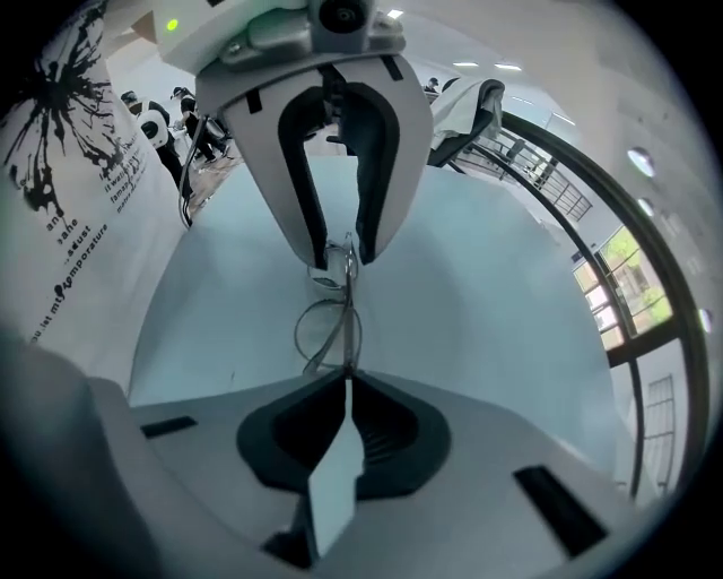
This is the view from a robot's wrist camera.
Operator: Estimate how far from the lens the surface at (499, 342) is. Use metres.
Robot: Maybe 0.151 m.
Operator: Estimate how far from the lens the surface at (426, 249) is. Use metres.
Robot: Maybe 0.208 m.
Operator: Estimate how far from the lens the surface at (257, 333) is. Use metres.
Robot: Maybe 0.140 m.
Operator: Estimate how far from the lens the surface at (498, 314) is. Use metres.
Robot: Maybe 0.168 m.
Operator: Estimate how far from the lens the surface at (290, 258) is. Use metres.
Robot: Maybe 0.184 m.
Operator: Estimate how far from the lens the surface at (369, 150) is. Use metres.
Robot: Maybe 0.082 m.
